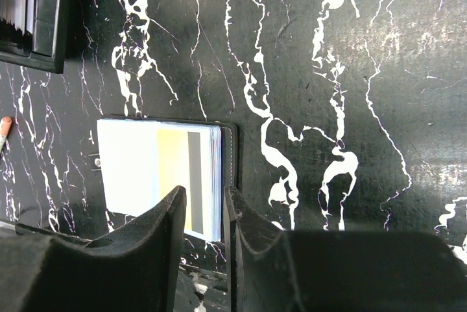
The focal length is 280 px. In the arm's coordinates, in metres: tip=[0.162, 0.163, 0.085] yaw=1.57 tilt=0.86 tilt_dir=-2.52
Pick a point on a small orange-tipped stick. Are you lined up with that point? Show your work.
Small orange-tipped stick: at (0, 136)
Where the gripper would land, going straight down: (261, 165)
Gap right in the image: about -0.425 m
Gap up in the image: about -0.005 m (as if seen from straight overhead; perspective puts the point's pixel above the landing spot)
Image right, in the arm's axes = (cos(yaw), sin(yaw)) = (cos(1.57), sin(1.57)) = (0.001, 1.000)
Image up, in the arm's axes = (-sin(yaw), cos(yaw)) = (-1.000, 0.001)
Move = gap right * image right + gap up * image up = -0.425 * (0.001, 1.000) + (-0.005) * (-1.000, 0.001) = (0.005, -0.425) m
Target = tip + move = (0.162, 0.163) + (0.005, -0.425) = (0.167, -0.262) m
Distance to move = sqrt(0.005^2 + (-0.425)^2) = 0.425 m
Lined up (within 0.02 m)? 0.425 >= 0.02, so no
